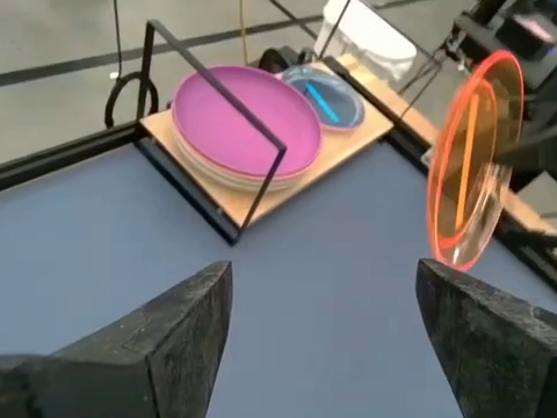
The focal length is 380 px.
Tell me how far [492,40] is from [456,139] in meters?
0.855

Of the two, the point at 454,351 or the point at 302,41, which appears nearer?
the point at 454,351

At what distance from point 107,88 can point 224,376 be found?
1711mm

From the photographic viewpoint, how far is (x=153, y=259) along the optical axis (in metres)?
0.438

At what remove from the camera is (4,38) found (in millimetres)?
1723

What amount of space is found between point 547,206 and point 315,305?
25.61 inches

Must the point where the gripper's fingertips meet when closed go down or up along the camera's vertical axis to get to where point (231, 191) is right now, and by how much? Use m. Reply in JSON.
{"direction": "up", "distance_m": 0.042}

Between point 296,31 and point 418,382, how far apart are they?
2.733 metres

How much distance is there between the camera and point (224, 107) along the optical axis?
520 millimetres

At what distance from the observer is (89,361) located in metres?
0.047

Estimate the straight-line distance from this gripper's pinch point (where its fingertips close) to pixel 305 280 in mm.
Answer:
386

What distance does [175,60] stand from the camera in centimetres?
201.7

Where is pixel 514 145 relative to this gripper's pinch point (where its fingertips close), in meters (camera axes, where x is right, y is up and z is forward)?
(0.182, 0.073, 0.195)

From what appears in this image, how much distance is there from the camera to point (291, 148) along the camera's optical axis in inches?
19.77

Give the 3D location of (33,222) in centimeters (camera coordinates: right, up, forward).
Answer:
(-26.5, -1.5, 41.8)

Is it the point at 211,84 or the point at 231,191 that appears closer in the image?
the point at 211,84

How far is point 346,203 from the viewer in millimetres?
595

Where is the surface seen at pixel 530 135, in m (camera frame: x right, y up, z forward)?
(0.215, 0.063, 0.307)

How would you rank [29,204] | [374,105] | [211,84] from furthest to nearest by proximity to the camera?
1. [374,105]
2. [29,204]
3. [211,84]

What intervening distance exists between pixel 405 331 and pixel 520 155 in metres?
0.284

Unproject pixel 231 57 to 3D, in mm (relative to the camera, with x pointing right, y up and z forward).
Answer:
(-273, 891, 2233)

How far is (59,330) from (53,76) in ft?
5.554

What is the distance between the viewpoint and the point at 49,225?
0.422 m

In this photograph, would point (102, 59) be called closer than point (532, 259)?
No

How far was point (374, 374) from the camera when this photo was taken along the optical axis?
44.1 cm

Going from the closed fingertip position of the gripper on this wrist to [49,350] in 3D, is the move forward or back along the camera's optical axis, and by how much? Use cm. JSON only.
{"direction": "forward", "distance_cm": 24.5}

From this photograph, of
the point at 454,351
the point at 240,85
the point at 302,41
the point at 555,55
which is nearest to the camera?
the point at 454,351
